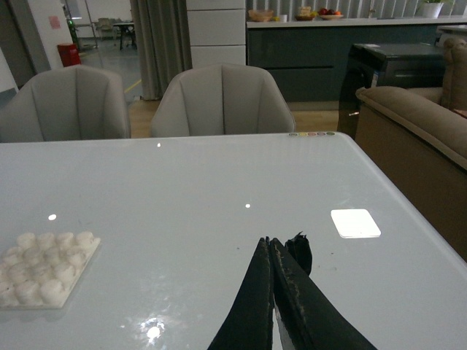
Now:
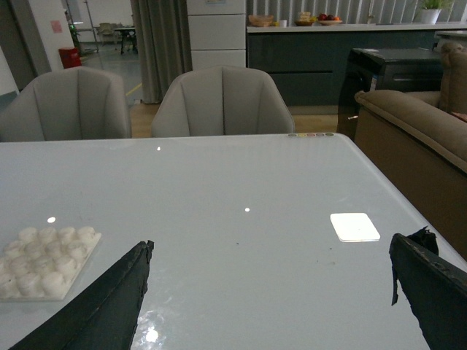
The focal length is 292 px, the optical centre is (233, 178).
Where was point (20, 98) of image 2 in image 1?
[18, 97]
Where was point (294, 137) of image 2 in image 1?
[295, 136]
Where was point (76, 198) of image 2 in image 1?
[75, 201]
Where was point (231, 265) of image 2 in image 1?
[232, 270]
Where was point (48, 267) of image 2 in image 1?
[47, 275]
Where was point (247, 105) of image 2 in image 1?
[247, 103]
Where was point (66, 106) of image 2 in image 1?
[64, 106]
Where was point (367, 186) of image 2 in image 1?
[369, 187]
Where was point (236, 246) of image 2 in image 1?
[236, 250]
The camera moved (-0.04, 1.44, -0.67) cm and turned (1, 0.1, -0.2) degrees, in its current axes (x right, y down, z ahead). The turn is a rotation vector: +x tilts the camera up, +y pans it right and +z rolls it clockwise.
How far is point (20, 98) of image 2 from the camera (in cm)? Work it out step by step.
Match in image 1: (18, 97)
Lens distortion: small
Without the rotation = (18, 97) rotated by (-1, -0.1, 0.2) degrees = (18, 102)
Shift in y = 102 - 98 = 4 px, too small to triangulate
Estimated depth ≈ 98.1 cm
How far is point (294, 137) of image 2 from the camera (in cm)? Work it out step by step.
Match in image 1: (295, 136)
Lens distortion: small
Without the rotation = (295, 136) rotated by (-1, -0.1, 0.2) degrees = (294, 141)
Shift in y = 141 - 137 = 4 px, too small to triangulate
Estimated depth ≈ 89.2 cm
